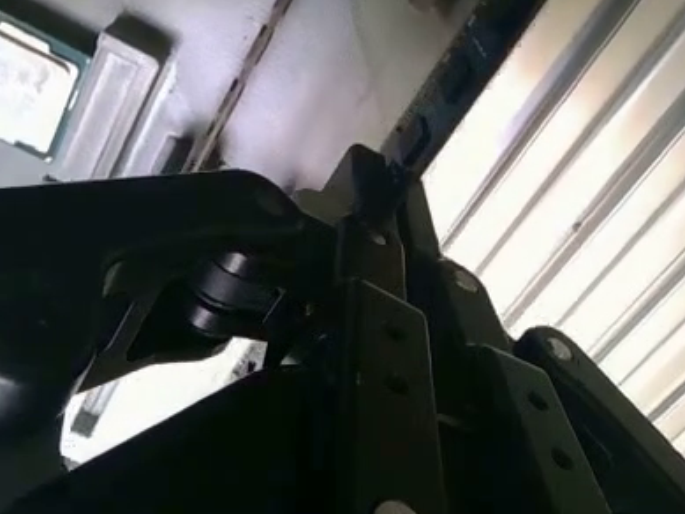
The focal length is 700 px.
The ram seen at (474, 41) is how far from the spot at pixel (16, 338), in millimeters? 95 mm
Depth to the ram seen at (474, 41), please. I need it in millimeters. 129 mm
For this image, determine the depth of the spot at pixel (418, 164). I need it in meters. 0.138 m
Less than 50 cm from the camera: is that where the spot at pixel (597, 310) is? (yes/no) yes
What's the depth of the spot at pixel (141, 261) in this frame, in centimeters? 9.3 cm
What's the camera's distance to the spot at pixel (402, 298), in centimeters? 10.7 cm
